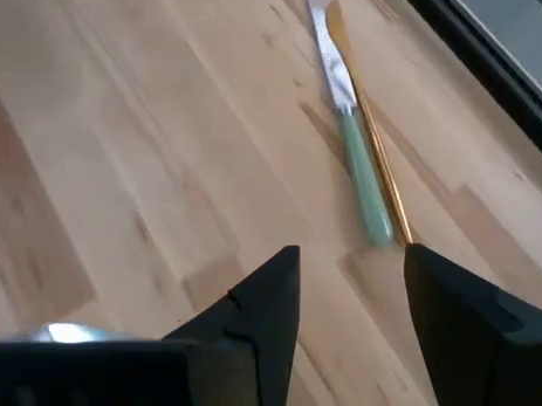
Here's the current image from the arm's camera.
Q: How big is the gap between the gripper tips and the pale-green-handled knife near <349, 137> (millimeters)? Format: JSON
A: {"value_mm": 183}
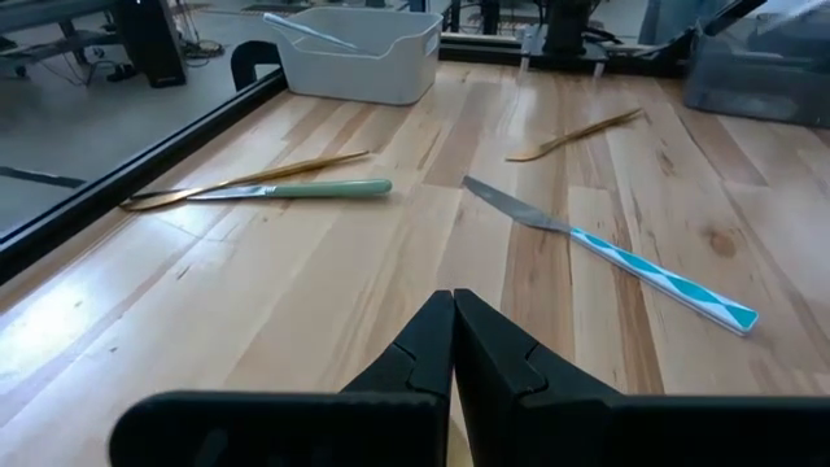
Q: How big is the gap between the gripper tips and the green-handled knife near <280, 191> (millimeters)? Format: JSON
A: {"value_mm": 281}
